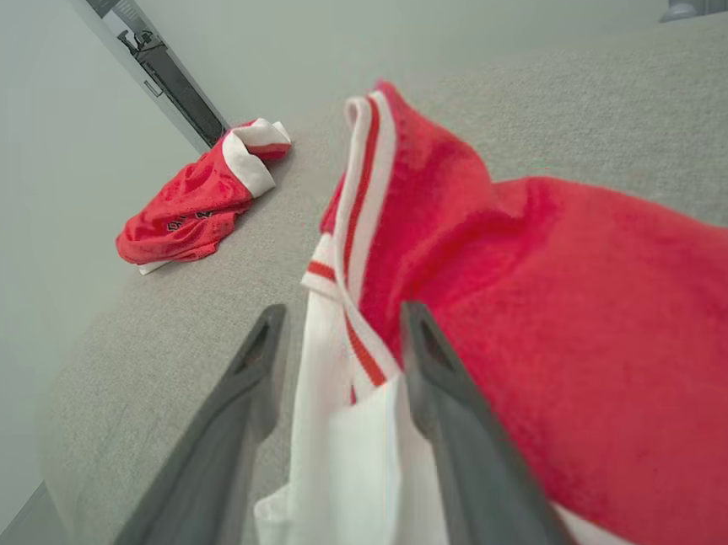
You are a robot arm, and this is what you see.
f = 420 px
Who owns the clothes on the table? Can't tell who owns them from a photo.
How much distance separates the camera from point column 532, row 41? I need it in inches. 24.8 inches
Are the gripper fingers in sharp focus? No, the gripper fingers are blurry.
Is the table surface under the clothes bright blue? No, it's grey.
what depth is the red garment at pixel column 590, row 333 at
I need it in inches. 5.7 inches
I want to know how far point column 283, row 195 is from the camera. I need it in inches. 14.3 inches
